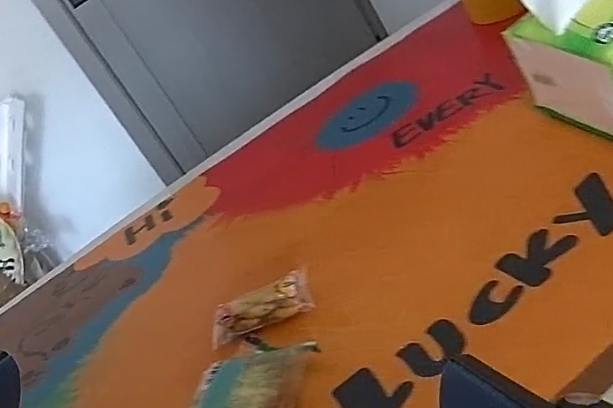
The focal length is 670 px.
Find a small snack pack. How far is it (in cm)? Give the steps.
Position in the image: (278, 301)
Edge pixels: (213, 326), (307, 288)
Apparent size = √((307 - 213)² + (326 - 288)²) = 101 px
Actual size ≈ 5.6 cm
Depth = focal length · actual size / apparent size = 670 · 5.6 / 101 = 37.1 cm
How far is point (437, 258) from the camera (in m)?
0.320
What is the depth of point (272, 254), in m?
0.417
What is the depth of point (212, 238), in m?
0.484
